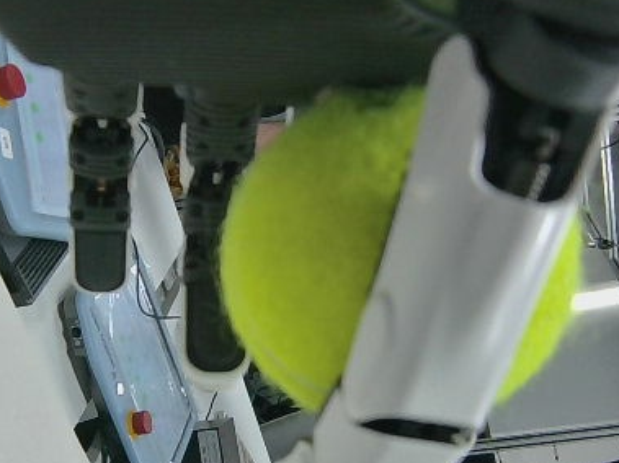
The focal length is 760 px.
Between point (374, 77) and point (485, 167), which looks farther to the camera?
point (374, 77)

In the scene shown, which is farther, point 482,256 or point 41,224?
point 41,224

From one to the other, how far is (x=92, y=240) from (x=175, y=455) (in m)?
0.858

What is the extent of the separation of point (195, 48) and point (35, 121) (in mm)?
641

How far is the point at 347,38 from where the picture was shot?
98 millimetres

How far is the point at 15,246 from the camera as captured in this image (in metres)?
0.670

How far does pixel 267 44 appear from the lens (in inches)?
3.88

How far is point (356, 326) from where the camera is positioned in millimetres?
106

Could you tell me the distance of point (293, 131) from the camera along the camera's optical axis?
4.41 inches

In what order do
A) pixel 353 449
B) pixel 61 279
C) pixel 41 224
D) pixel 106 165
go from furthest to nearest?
1. pixel 61 279
2. pixel 41 224
3. pixel 106 165
4. pixel 353 449

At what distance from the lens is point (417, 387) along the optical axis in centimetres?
9.4

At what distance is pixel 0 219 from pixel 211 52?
575 mm

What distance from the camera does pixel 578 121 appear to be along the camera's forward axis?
8.1 centimetres

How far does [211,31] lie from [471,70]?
0.108ft

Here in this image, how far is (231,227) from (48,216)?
594 millimetres

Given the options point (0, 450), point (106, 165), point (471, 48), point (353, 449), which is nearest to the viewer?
point (471, 48)

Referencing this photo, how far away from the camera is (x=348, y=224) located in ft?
0.347

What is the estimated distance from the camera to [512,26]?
7.8 centimetres

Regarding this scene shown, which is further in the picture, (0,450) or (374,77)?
(0,450)

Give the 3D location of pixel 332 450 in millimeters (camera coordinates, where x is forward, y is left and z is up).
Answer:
(111, -3, -33)

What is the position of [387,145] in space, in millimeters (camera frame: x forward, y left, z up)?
(106, -11, 12)

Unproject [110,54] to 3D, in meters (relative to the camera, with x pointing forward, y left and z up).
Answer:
(0.100, 0.026, 0.023)

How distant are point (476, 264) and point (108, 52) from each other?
0.054 meters
